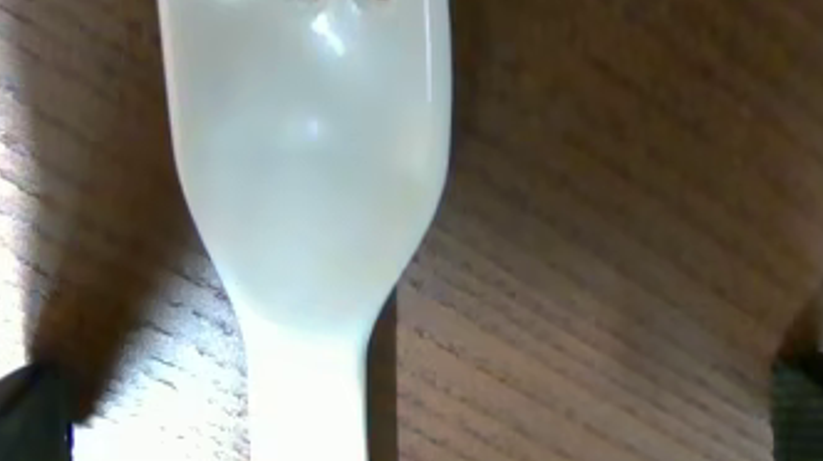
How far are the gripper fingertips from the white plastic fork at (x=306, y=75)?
It's 4.4 cm.
